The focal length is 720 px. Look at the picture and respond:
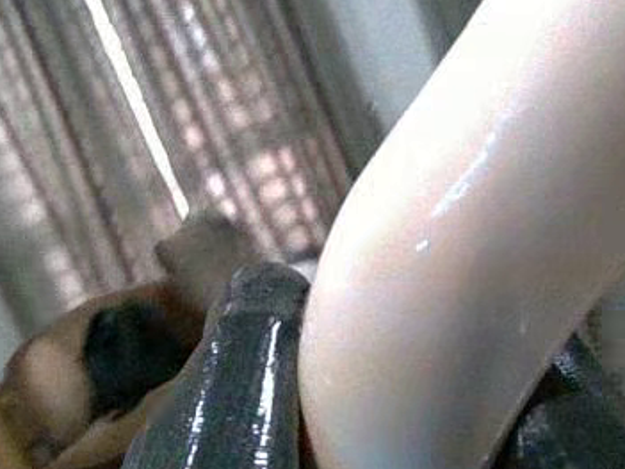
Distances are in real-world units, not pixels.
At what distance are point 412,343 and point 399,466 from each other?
11mm

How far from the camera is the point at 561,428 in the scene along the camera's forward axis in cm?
6.0

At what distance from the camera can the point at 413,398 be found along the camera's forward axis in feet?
0.200

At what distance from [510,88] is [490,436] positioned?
2.9 centimetres

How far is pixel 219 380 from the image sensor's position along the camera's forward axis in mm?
62

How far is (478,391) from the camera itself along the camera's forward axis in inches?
2.39

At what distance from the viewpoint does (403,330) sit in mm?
61

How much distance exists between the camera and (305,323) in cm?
6.9

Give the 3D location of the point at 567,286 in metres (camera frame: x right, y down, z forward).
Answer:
(0.021, 0.004, 0.060)

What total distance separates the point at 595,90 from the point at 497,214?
1.2cm

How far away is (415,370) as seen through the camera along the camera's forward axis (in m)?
0.061

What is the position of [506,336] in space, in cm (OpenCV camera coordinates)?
(1.6, 0.8, 6.0)

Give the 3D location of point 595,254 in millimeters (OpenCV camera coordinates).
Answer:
(23, 2, 60)

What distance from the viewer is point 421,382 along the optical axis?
0.199ft

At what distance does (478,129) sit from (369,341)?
20 mm

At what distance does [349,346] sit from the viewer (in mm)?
63
